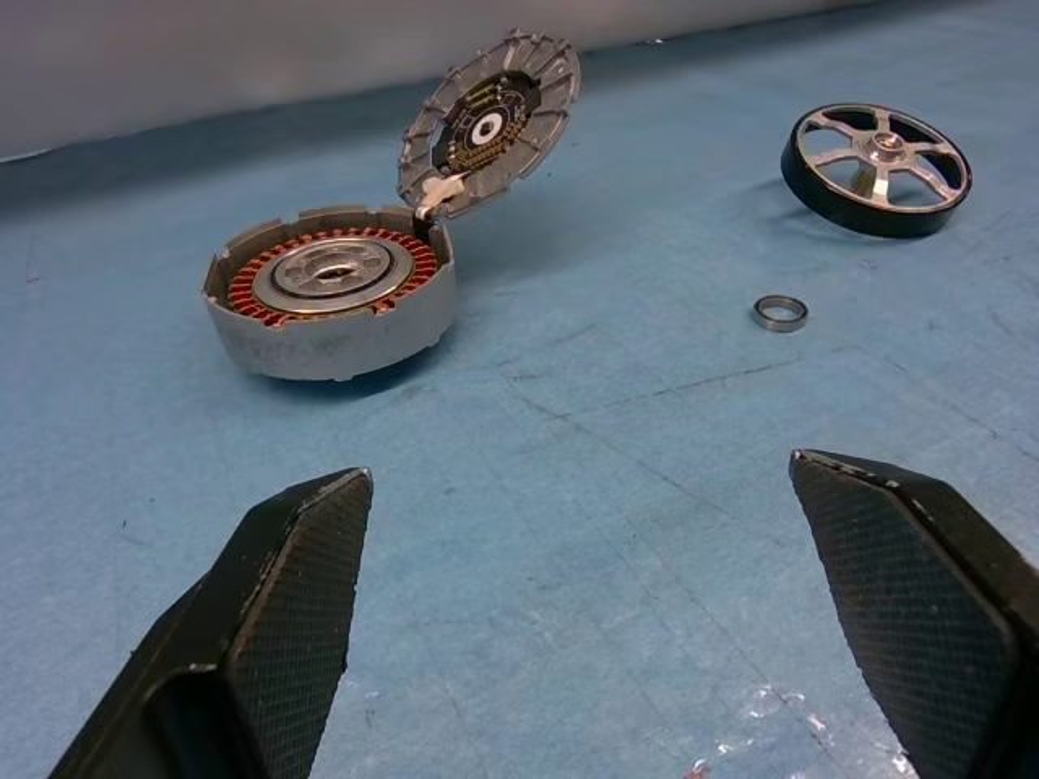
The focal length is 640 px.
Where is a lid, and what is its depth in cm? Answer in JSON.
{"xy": [495, 117], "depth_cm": 28.4}
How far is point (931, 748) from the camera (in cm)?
7.3
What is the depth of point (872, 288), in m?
0.31
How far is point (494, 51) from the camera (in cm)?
28.7
